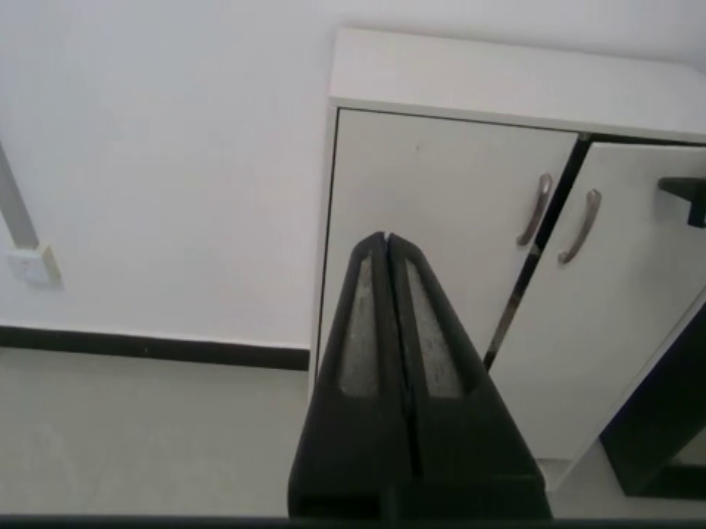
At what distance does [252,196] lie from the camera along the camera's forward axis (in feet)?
2.50

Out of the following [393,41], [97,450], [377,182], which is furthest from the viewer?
[97,450]

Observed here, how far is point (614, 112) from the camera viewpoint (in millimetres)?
456

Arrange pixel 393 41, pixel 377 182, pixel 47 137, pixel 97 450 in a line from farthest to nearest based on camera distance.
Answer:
pixel 97 450
pixel 47 137
pixel 393 41
pixel 377 182

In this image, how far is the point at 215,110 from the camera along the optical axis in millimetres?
677

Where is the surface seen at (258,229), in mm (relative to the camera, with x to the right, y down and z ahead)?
(-160, -58, 805)

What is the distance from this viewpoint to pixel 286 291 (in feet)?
2.93

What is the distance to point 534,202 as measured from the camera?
48.0 centimetres

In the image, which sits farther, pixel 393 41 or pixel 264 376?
pixel 264 376

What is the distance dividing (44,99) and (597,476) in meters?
1.12

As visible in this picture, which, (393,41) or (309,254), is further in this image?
(309,254)

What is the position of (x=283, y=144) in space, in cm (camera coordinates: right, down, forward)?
(-10.4, -17.6, 70.8)

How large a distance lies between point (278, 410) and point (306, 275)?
29.2cm

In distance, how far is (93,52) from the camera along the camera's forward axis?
62.8 centimetres

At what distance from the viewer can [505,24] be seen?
611 millimetres

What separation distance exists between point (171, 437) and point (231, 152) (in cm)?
54.2

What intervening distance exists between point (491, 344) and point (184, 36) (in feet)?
1.83

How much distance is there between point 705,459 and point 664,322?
0.40m

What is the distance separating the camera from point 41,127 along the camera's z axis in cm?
69.3

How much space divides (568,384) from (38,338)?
38.97 inches

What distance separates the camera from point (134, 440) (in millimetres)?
874

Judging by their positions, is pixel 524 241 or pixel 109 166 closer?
pixel 524 241

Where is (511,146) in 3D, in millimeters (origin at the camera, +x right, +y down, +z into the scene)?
(142, -107, 440)
